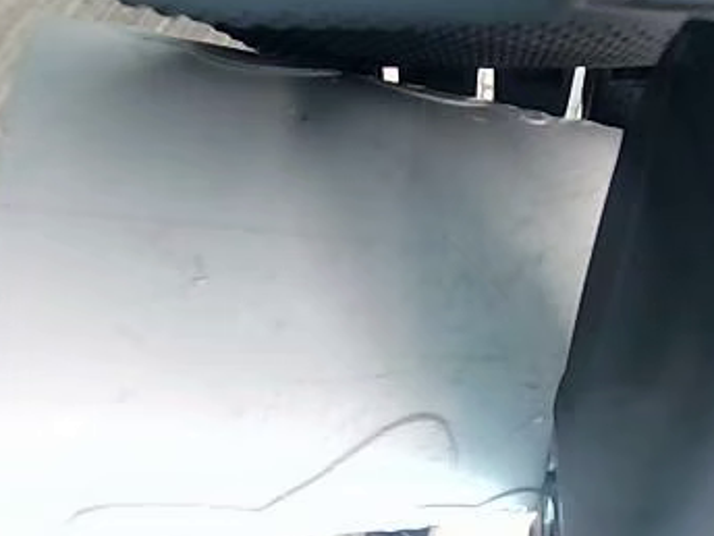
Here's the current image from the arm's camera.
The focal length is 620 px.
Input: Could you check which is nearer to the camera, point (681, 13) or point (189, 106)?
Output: It's point (681, 13).
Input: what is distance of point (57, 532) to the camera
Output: Maybe 8.2 centimeters.
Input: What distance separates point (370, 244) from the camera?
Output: Somewhere near 7.7 centimeters.
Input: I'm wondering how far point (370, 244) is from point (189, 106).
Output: approx 2.8 centimeters
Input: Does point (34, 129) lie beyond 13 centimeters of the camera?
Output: no
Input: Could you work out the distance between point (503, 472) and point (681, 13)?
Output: 5.6 centimeters
